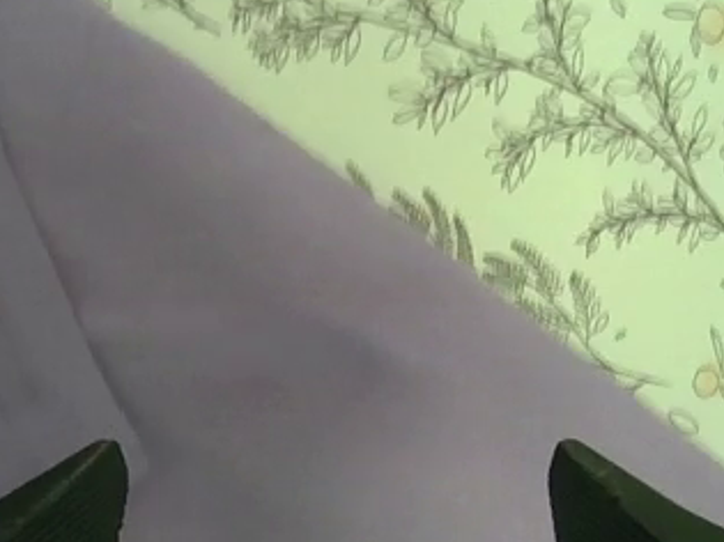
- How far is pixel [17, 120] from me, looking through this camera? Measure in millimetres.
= 162
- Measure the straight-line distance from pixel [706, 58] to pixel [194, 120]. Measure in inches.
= 5.1
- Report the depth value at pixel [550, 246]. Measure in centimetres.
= 21.3
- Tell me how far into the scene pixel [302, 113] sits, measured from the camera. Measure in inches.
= 7.4
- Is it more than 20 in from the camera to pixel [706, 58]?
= No
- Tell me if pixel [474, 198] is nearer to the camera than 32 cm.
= Yes
